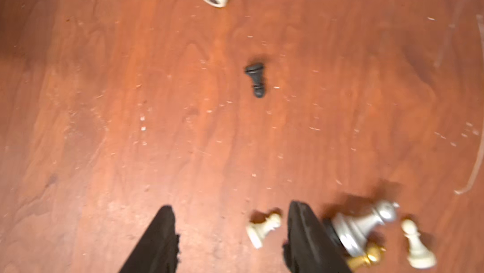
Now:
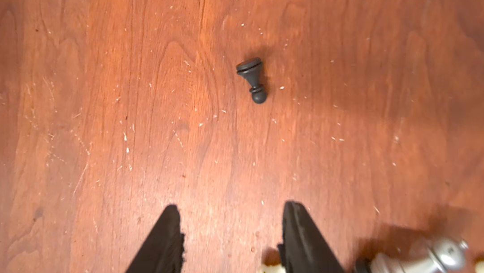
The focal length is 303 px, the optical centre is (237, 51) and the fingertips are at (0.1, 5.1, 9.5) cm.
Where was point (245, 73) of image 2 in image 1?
[251, 73]
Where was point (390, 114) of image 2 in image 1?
[353, 113]
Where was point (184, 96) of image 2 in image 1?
[197, 87]
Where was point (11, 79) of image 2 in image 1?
[37, 60]
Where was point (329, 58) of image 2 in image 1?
[313, 69]
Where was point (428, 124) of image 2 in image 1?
[378, 121]
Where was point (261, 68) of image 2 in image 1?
[262, 71]
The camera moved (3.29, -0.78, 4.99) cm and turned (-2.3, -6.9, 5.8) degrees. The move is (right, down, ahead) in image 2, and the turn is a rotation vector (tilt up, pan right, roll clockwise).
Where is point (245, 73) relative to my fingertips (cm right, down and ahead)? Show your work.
Same point in image 1: (251, 73)
Lens distortion: small
Corrected for the turn = (251, 73) rotated by (2.3, 6.9, -5.8) degrees = (289, 58)
Shift in x = 289 − 245 = 44 px
Pixels from centre = 289 − 237 = 52 px
Depth = (focal length × move right − pixels from centre × move ahead) / shift = (303 × 3.29 − 52 × 4.99) / 44 = (996.87 − 259.48) / 44 = 737.39 / 44 = 16.8 cm
Right of the camera = (x − centre x) × depth / focal length = (245 − 237) × 16.8 / 303 = 0.4 cm
Down from the camera = (y − centre y) × depth / focal length = (73 − 51) × 16.8 / 303 = 1.2 cm
Offset = (right, down, depth) − fingertips = (0.4, 1.2, 16.8) − (0.1, 5.1, 9.5) = (0.3, -3.9, 7.3) cm
Between the fingers? no
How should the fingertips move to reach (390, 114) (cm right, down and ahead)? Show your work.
Same point in image 1: (353, 113)
Lens distortion: small, but non-square pixels can throw off triangulation
Estimated depth ≈ 15.6 cm
Right of the camera ≈ 8.0 cm
Down from the camera ≈ 3.0 cm
Offset = (right, down, depth) − fingertips = (8.0, 3.0, 15.6) − (0.1, 5.1, 9.5) = (7.9, -2.1, 6.1) cm
Between the fingers? no
